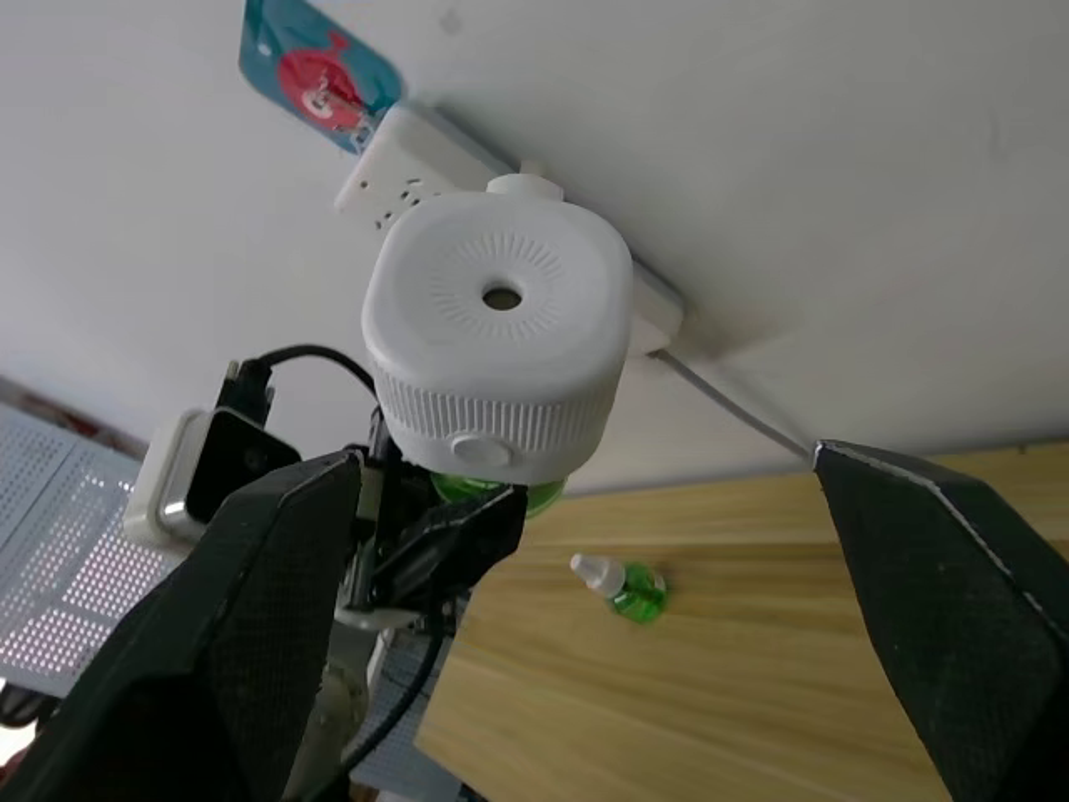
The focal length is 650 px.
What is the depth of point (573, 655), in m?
0.571
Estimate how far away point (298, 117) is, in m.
0.365
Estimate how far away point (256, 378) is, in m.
0.239
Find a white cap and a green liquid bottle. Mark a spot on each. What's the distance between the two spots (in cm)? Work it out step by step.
White cap: pixel (603, 575), depth ≈ 48.6 cm
Green liquid bottle: pixel (637, 592), depth ≈ 49.7 cm
Offset across the image ≈ 3.1 cm
Depth offset = 49.7 - 48.6 = 1.1 cm
Straight-line distance = √(offset across the image² + depth offset²) = √(3.1² + 1.1²) = 3.3 cm
